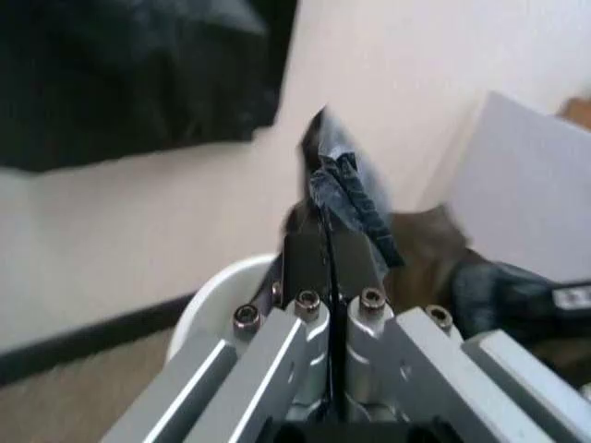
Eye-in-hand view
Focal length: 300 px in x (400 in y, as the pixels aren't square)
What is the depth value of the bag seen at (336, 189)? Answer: 15.4 centimetres
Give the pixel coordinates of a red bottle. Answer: red bottle not found
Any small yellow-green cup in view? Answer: no
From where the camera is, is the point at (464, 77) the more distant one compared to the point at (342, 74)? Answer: yes
